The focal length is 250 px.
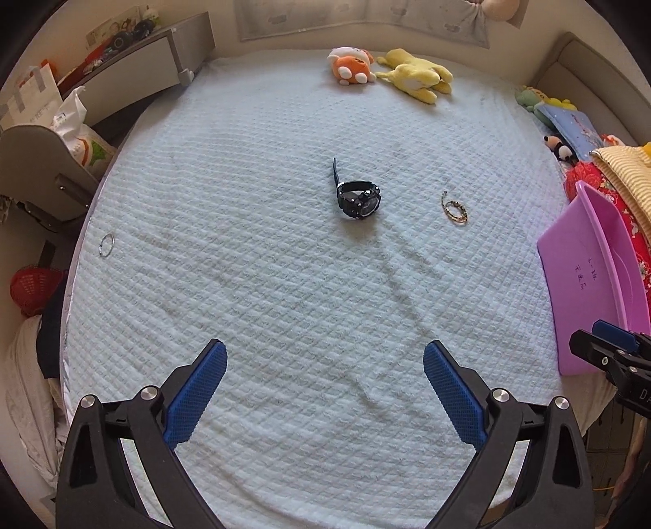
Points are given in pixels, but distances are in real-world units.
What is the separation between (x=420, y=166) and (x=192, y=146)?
50.5 centimetres

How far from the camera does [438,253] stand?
37.5 centimetres

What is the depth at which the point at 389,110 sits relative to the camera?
1.727 ft

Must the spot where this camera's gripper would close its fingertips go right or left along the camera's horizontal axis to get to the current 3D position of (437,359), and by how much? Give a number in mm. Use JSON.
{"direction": "right", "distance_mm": 50}

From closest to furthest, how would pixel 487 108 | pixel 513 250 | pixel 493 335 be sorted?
pixel 493 335, pixel 513 250, pixel 487 108

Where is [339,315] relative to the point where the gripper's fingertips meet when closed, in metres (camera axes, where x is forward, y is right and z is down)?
(0.203, 0.019, 0.023)

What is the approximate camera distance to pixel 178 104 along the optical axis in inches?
21.10

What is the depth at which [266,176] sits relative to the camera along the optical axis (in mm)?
423

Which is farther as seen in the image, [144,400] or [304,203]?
[304,203]

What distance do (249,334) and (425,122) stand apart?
62.3cm

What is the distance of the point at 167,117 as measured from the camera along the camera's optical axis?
0.51 metres

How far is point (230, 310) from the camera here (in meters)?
0.33

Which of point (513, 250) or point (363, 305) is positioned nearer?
point (363, 305)

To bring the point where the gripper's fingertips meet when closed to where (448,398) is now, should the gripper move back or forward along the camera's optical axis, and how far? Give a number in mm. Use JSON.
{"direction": "back", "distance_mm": 47}

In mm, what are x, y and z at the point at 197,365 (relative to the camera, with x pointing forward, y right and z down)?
(88, -53, 38)

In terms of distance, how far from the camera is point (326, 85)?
1.867 feet

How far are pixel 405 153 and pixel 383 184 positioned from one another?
0.12m

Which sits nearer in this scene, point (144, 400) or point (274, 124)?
point (144, 400)

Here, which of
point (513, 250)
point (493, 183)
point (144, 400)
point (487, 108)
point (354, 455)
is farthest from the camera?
point (487, 108)

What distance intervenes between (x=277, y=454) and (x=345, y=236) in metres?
0.33

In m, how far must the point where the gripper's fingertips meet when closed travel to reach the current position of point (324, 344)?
0.20

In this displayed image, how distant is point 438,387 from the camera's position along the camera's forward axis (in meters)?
0.09

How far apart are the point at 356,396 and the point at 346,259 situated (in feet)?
0.64

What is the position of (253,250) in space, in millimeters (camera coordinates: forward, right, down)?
(366, -109, -33)

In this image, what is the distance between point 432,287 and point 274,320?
0.23 metres

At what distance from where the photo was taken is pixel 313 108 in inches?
20.38

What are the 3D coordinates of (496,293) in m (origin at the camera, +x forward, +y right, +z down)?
(0.354, 0.291, 0.036)
